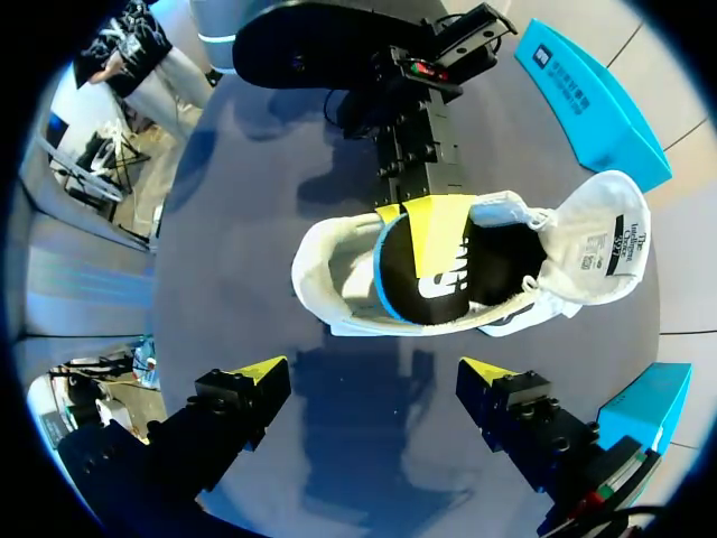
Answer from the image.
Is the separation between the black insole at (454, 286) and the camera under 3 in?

no

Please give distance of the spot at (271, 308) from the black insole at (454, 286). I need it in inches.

around 6.7 in

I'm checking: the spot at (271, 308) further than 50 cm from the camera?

no

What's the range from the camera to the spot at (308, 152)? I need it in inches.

around 9.2 in

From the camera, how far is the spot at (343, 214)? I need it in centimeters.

around 22.5 cm

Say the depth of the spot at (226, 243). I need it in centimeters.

around 21.8 cm

